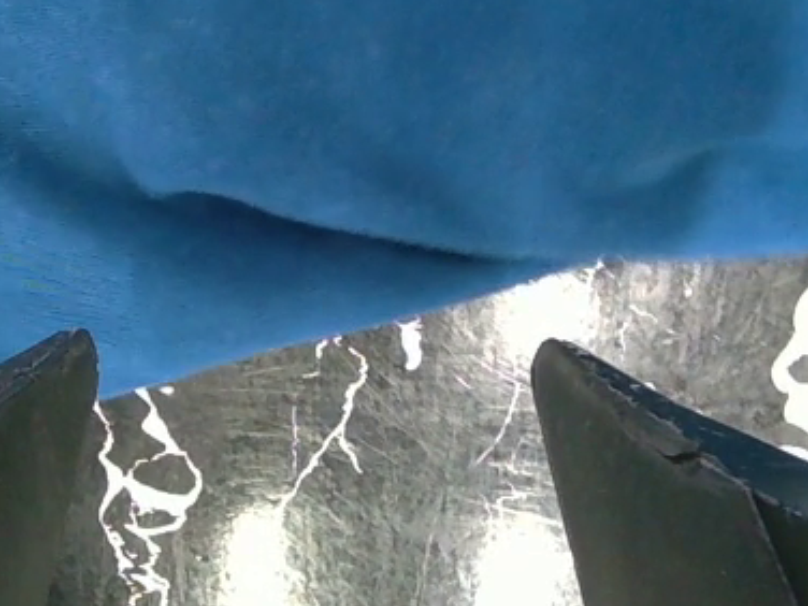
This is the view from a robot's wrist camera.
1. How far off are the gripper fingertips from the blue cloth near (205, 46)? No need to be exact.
About 0.06 m from the blue cloth near (205, 46).
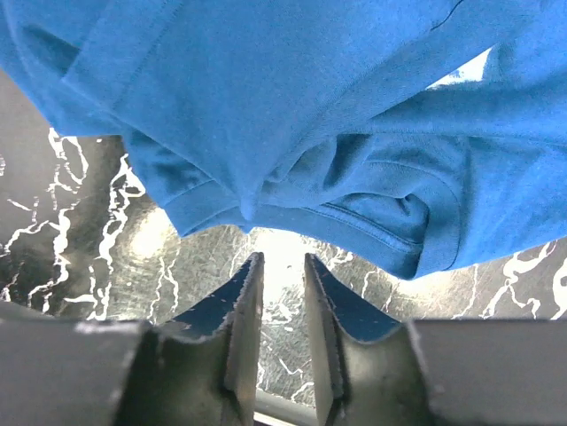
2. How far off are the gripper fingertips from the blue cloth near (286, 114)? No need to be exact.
About 0.07 m from the blue cloth near (286, 114).
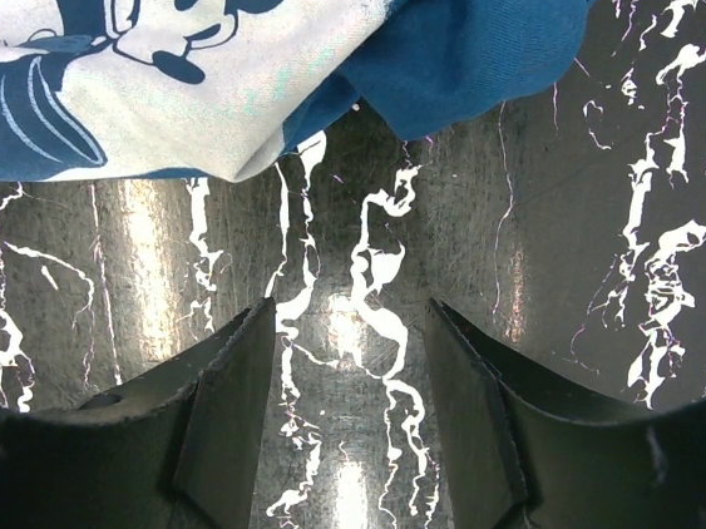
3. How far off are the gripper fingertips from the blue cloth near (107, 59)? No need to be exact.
About 0.10 m from the blue cloth near (107, 59).
